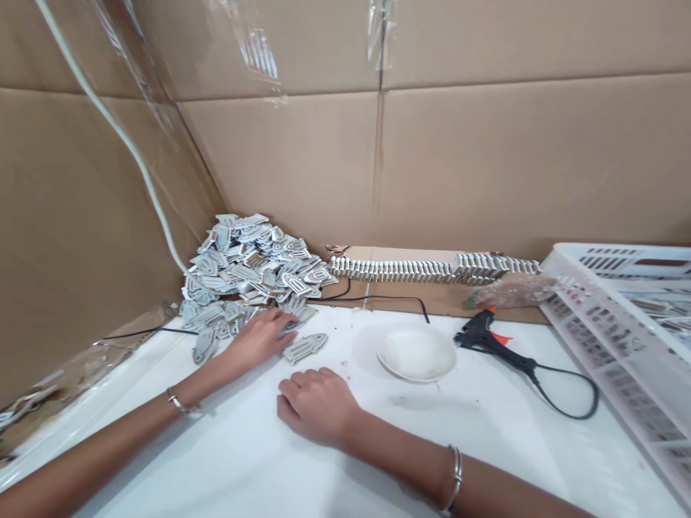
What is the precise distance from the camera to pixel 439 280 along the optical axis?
20.51 inches

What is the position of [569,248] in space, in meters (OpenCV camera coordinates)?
(0.420, -0.025, 0.417)

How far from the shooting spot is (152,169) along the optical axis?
376 millimetres

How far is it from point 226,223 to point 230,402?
41.3cm

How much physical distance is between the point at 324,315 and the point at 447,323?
0.235m

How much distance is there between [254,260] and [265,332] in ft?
0.722

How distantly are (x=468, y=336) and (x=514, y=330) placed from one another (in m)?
0.107

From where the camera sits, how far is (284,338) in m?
0.386

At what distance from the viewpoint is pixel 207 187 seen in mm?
484

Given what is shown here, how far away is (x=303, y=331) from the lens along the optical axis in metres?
0.423

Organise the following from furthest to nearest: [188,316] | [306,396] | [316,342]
[188,316] > [316,342] > [306,396]

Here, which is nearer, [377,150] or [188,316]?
[377,150]

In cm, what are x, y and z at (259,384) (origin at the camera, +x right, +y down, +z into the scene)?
(-13.0, 25.2, 34.4)

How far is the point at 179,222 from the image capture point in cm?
44.4

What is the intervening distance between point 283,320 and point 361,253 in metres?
0.365

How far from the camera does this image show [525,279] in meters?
0.389

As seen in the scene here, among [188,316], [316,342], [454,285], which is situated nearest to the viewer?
[316,342]

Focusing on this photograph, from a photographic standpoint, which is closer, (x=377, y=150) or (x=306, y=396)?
(x=306, y=396)

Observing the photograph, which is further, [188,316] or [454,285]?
[454,285]

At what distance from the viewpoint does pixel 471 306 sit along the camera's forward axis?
435 mm

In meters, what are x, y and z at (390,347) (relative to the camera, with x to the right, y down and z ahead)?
(0.070, 0.181, 0.349)

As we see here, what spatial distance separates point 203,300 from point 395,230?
45.6 cm

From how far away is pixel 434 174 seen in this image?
0.401 metres
